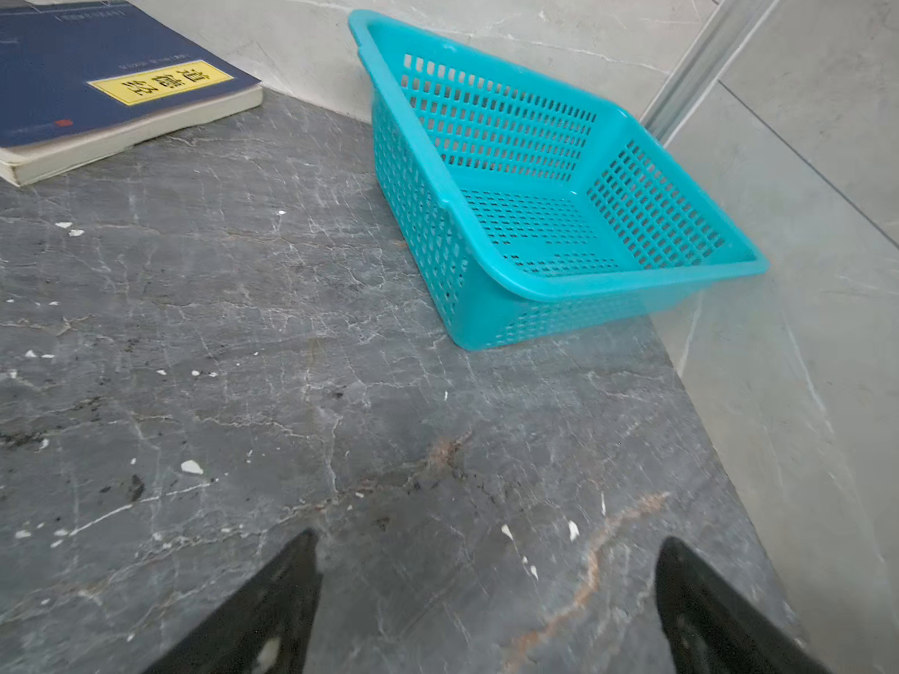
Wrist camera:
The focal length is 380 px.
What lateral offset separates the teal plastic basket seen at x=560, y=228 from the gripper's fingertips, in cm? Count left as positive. -8.6
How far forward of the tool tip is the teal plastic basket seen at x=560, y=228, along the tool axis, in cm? 38.6
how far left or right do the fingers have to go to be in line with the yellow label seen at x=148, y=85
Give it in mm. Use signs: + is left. 241
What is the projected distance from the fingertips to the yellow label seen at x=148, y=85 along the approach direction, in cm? 25.9
